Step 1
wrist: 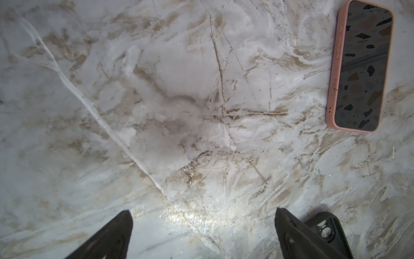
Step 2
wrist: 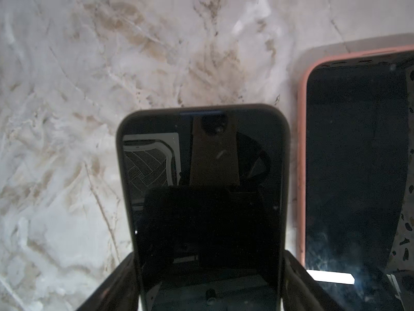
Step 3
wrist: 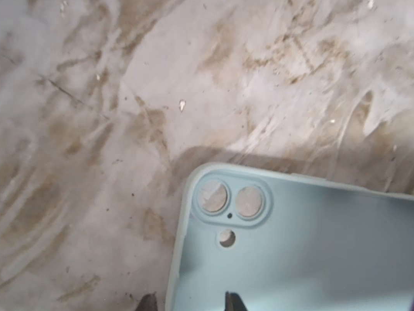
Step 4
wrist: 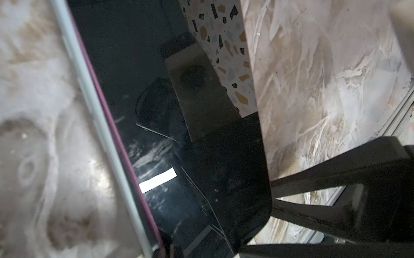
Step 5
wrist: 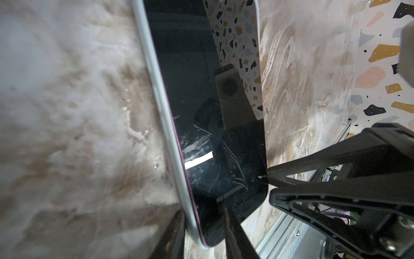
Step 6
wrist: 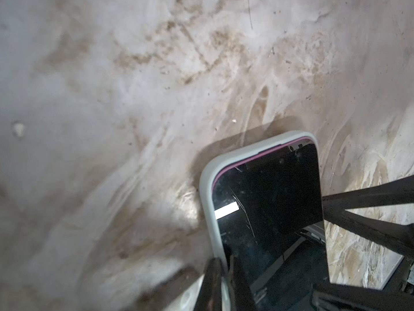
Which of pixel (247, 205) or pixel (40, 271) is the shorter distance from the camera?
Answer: pixel (40, 271)
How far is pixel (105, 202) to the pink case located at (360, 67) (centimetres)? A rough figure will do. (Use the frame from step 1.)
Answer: 34
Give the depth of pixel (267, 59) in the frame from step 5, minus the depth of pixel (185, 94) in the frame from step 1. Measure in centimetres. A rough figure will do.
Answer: -3
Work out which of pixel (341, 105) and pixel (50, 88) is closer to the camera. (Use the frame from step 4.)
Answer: pixel (50, 88)
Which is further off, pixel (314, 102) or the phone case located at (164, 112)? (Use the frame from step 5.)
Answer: pixel (314, 102)
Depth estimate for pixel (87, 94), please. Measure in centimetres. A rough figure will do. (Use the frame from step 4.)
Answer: 7
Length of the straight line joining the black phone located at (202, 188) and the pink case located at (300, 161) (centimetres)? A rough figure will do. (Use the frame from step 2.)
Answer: 6
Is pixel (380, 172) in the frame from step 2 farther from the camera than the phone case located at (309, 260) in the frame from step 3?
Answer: No
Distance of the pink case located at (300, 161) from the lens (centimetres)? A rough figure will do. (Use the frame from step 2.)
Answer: 10
